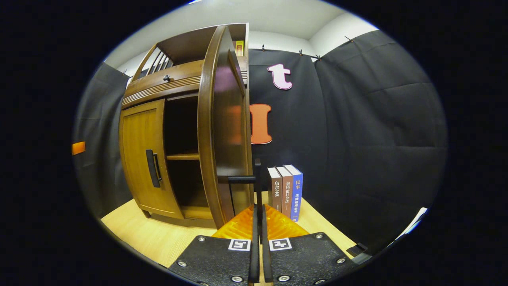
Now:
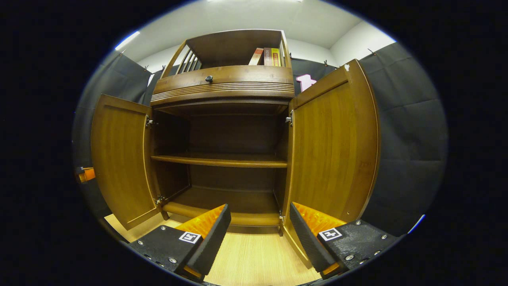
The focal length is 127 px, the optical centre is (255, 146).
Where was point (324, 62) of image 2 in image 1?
[299, 51]
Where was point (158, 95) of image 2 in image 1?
[127, 98]
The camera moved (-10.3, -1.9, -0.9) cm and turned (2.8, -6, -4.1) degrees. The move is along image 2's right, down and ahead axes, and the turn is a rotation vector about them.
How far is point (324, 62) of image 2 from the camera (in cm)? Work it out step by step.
Match in image 1: (299, 51)
Lens distortion: too large to triangulate
Depth by eye ~ 96.3 cm
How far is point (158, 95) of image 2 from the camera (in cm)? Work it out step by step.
Match in image 1: (127, 98)
Lens distortion: too large to triangulate
Depth by eye ~ 38.4 cm
